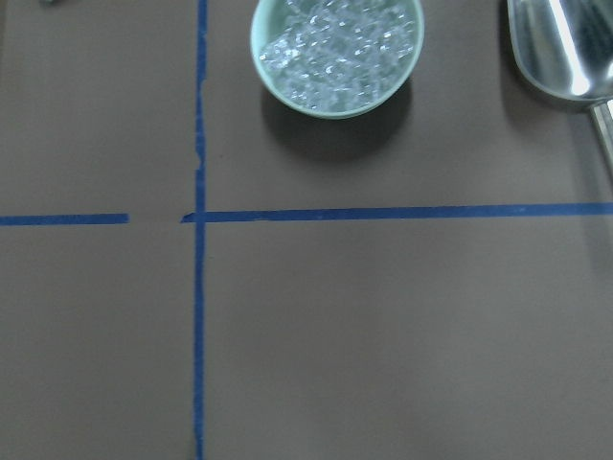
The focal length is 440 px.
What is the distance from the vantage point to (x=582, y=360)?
356 mm

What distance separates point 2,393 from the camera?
1.422 ft

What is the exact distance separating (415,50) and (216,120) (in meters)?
0.188

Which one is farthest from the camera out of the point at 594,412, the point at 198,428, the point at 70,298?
the point at 70,298

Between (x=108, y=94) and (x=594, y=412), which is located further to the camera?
(x=108, y=94)

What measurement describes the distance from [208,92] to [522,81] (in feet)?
0.919

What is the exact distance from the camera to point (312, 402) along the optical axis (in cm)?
38.7

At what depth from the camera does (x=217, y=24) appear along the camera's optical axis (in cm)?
42.2

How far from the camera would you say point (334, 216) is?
0.394 m

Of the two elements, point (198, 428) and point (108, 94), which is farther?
point (108, 94)

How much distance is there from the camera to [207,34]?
1.390 ft

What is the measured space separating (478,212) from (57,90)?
42.1 centimetres

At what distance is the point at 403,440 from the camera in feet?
1.224

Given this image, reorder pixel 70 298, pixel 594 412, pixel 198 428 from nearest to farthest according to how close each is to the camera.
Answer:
pixel 594 412 → pixel 198 428 → pixel 70 298

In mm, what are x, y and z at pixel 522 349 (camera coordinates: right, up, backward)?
(177, -99, -364)

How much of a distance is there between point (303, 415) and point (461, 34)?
361 mm

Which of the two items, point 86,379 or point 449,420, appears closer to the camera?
point 449,420

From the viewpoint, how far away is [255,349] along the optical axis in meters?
0.398

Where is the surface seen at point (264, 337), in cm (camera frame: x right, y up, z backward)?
(-3.8, -9.8, -39.7)

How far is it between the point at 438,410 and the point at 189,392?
22.0 cm

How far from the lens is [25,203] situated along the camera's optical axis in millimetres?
442

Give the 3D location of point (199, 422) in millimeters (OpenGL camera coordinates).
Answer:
(-98, -175, -401)

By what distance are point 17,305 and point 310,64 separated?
0.365 metres
